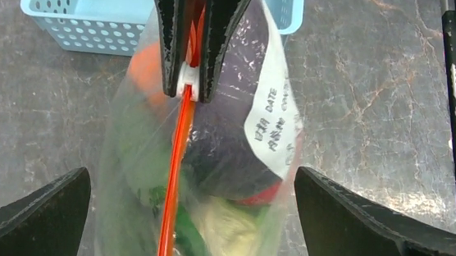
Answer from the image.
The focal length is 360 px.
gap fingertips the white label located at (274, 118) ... 0.06 metres
